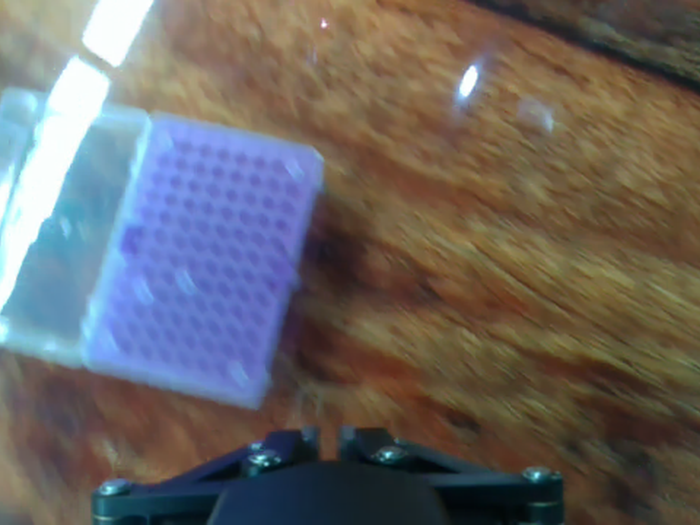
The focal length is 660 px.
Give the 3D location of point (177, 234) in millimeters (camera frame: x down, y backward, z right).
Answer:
(-13, -302, -80)

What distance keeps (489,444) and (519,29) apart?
0.22 meters

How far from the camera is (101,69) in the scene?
14.10 inches

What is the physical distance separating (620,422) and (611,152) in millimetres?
138

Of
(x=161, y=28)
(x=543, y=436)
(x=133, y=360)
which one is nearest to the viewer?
(x=133, y=360)

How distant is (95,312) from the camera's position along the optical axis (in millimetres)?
301

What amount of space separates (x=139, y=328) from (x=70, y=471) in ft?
0.33

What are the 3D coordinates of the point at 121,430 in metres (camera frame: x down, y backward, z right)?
(0.087, -0.341, -0.118)

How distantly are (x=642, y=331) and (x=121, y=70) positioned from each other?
1.007ft

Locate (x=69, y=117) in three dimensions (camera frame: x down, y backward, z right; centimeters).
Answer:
(-7.8, -35.4, -15.1)

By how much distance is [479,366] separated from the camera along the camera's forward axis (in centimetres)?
33.9

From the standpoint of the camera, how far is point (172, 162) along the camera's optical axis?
305mm

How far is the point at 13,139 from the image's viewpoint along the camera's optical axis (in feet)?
1.15

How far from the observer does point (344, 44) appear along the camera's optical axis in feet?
1.17

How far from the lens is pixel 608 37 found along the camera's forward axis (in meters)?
0.35

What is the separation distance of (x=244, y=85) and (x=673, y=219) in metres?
0.23

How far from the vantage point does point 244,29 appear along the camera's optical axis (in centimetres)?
35.8

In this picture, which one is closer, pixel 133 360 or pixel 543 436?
pixel 133 360

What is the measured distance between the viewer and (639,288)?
0.34 meters

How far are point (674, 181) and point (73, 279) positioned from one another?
317 millimetres

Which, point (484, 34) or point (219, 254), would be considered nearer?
point (219, 254)

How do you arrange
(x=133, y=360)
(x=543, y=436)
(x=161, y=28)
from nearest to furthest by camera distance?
(x=133, y=360) < (x=543, y=436) < (x=161, y=28)

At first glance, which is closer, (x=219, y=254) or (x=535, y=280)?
(x=219, y=254)
